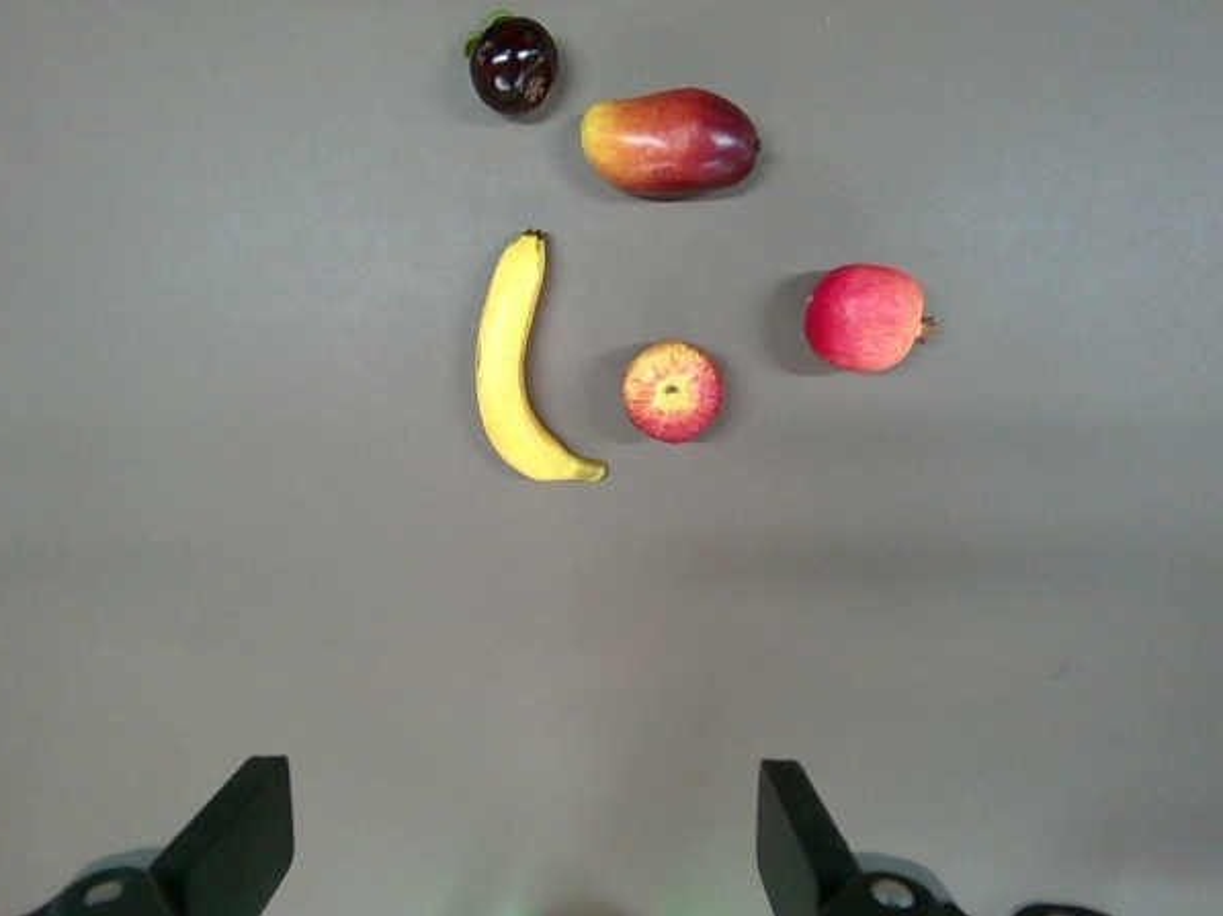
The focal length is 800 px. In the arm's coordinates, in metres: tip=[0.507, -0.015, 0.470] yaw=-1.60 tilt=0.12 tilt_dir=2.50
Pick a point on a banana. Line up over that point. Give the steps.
Banana: at (533, 451)
Where the gripper would land: (600, 470)
Error right in the image: about -0.050 m
Error up in the image: about 0.019 m
Image right, in the arm's axes = (cos(yaw), sin(yaw)) = (cos(-1.60), sin(-1.60)) = (-0.029, -1.000)
Image up, in the arm's axes = (-sin(yaw), cos(yaw)) = (1.000, -0.029)
Move = error right * image right + error up * image up = -0.050 * (-0.029, -1.000) + 0.019 * (1.000, -0.029) = (0.020, 0.049) m
Goal = tip + move = (0.507, -0.015) + (0.020, 0.049) = (0.527, 0.034) m
Length of the move = sqrt(0.020^2 + 0.049^2) = 0.053 m
Lined up before moving (within 0.02 m)? 0.053 >= 0.02, so no
